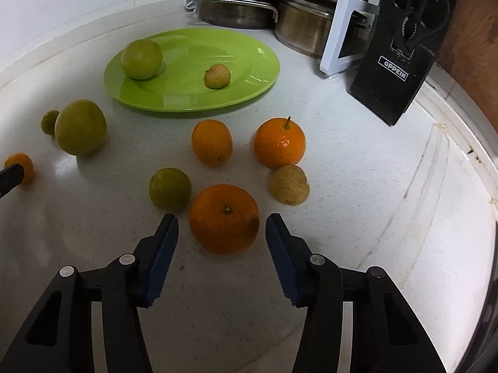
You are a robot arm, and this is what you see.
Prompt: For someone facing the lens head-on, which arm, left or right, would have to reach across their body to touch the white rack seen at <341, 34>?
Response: right

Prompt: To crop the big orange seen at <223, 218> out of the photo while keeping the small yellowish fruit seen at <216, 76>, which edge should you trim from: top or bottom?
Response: bottom

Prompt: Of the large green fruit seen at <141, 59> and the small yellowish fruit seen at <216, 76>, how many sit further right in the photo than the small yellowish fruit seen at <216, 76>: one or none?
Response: none

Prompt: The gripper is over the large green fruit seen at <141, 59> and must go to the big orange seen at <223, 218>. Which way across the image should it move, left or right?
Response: right

